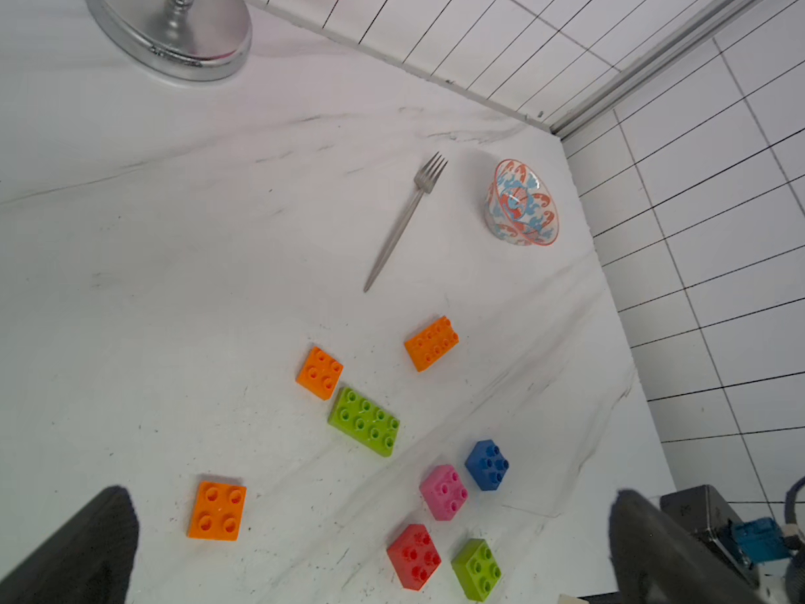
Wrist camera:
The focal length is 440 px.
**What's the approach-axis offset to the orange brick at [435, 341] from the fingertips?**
About 31.8 cm, forward only.

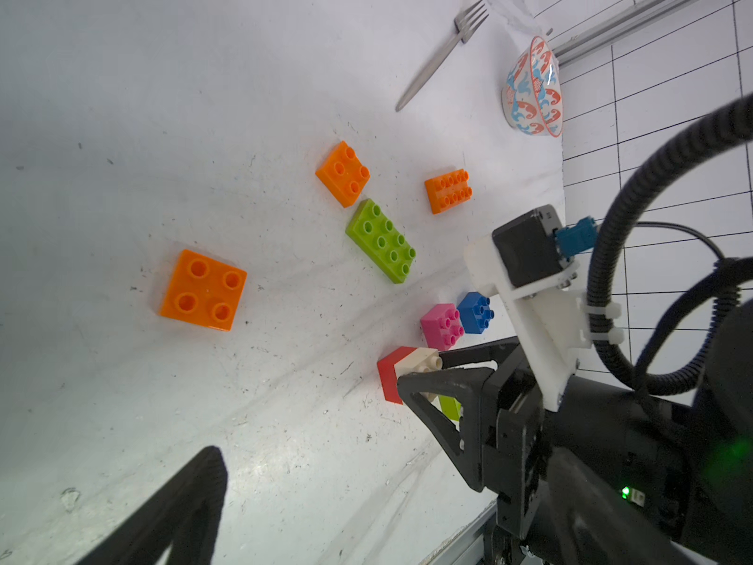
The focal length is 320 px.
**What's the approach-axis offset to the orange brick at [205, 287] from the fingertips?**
About 7.5 cm, forward only.

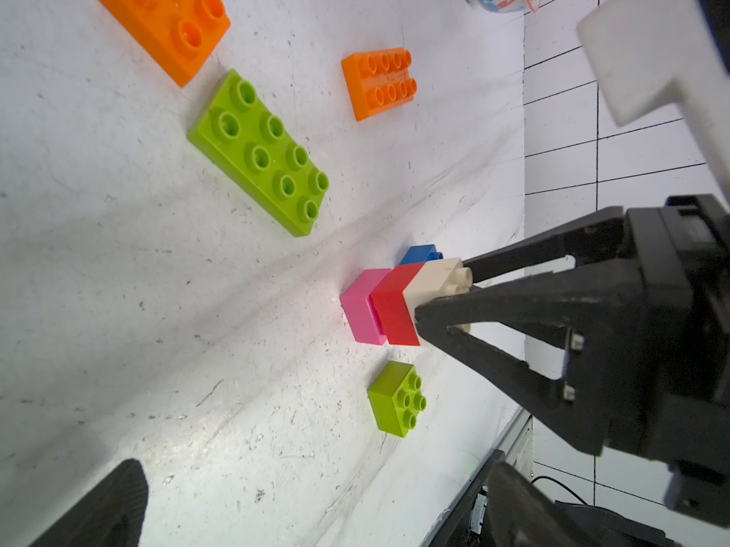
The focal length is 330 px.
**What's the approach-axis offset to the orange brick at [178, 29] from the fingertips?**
About 6.8 cm, forward only.

